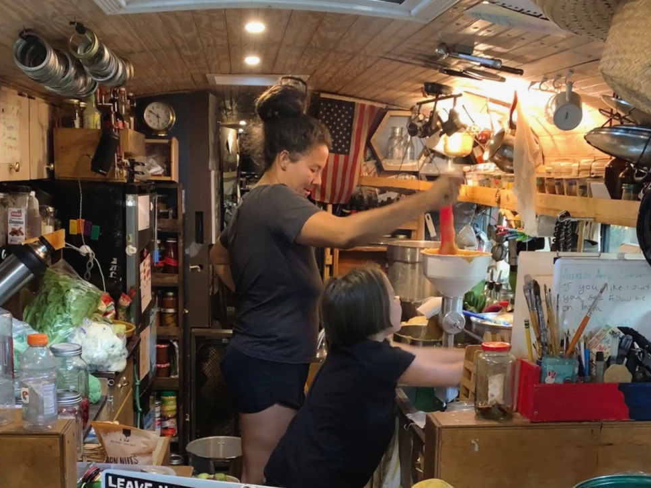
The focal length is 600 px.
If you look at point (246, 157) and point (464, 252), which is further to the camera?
point (246, 157)

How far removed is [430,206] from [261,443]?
38.7 inches

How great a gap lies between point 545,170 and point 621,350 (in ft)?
4.04

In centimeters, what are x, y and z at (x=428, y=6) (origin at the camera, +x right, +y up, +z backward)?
(30, 70, -179)

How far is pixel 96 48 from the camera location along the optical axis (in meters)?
1.97

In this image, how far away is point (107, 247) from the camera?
9.19ft

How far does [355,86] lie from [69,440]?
302cm

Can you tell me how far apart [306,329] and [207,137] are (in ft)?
8.52

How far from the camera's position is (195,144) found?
420cm

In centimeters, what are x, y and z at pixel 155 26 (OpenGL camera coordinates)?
(-61, 78, -213)

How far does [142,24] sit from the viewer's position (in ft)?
6.77

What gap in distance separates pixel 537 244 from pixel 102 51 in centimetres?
204

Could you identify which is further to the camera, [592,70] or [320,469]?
[592,70]

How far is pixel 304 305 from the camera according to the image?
193 centimetres

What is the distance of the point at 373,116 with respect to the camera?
14.1 feet

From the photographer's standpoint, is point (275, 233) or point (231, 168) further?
point (231, 168)

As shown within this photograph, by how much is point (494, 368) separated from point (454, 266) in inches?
32.2

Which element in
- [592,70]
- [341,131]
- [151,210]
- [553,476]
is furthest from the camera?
[341,131]

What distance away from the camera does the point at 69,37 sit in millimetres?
1970

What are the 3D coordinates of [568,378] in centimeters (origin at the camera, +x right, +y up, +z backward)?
(49, -27, -123)

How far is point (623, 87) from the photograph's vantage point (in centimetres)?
95

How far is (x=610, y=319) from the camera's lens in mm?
1339

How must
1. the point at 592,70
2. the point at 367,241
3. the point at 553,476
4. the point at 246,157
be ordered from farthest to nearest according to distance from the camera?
the point at 246,157 → the point at 592,70 → the point at 367,241 → the point at 553,476
